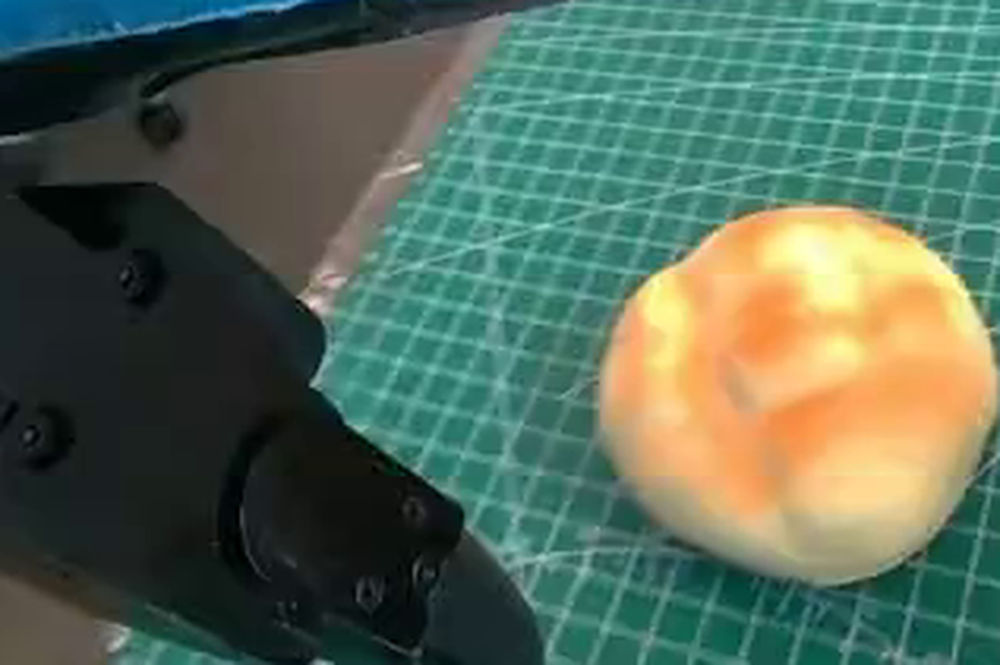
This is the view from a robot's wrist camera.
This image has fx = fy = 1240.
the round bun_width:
74 millimeters
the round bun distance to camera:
223 millimeters
